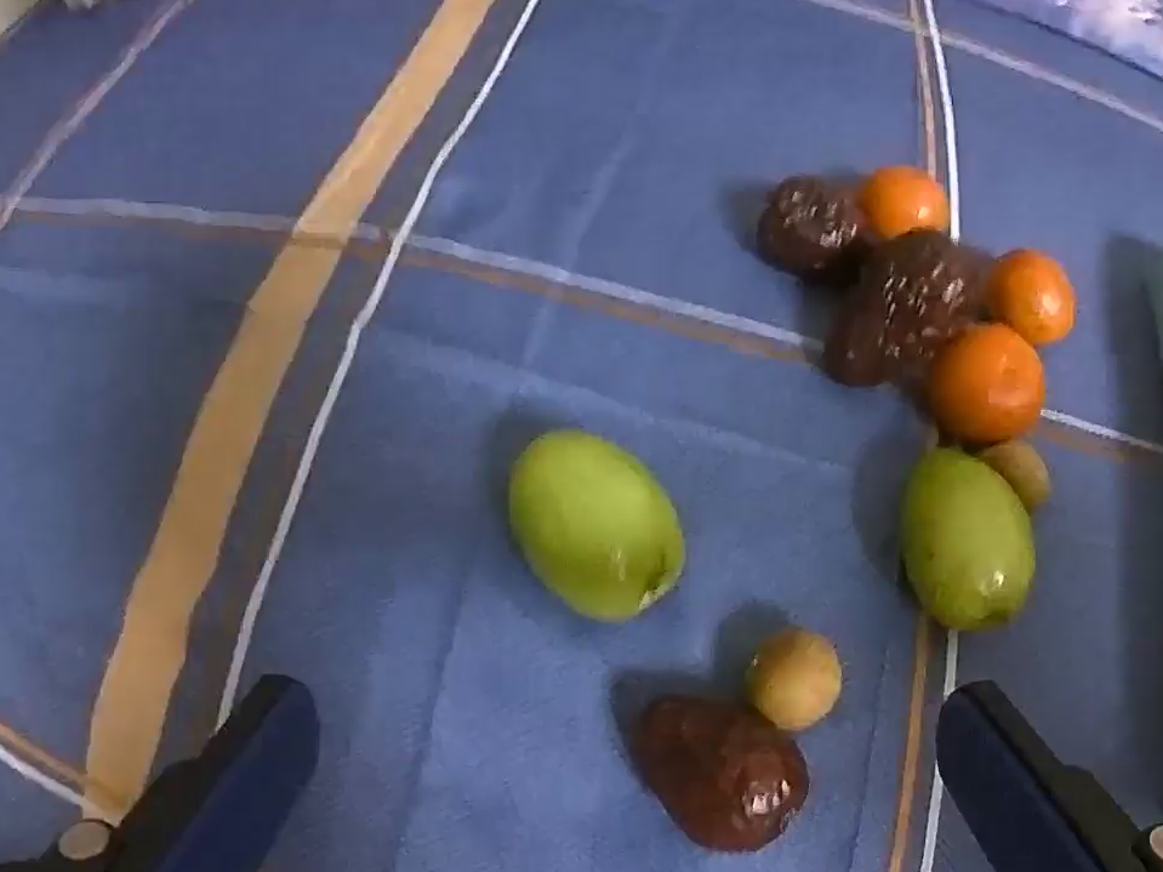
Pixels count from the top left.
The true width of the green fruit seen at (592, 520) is 5 centimetres.
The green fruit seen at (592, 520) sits 18 centimetres from the camera.
